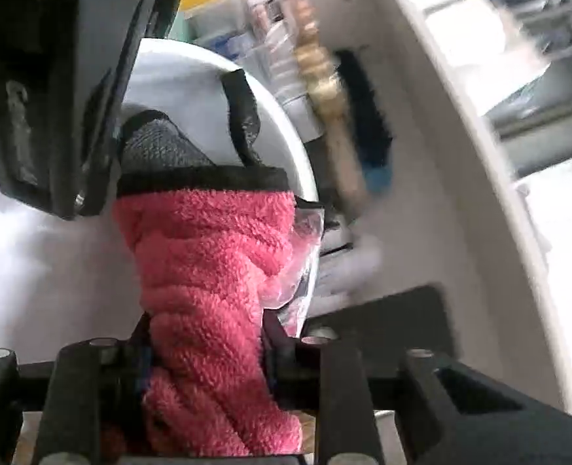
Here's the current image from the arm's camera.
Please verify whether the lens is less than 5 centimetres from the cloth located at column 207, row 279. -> No
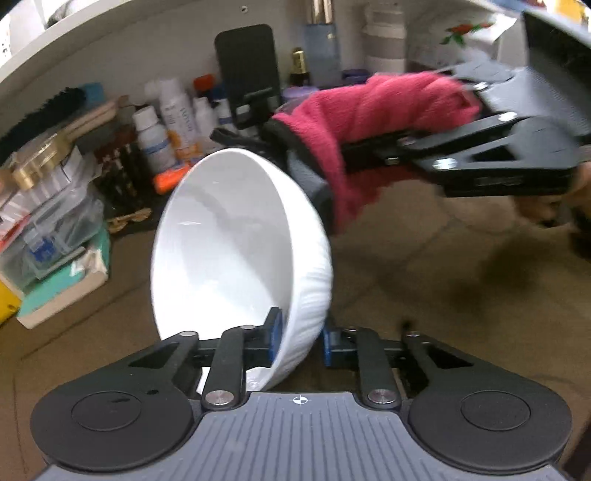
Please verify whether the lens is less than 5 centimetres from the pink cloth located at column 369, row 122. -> No
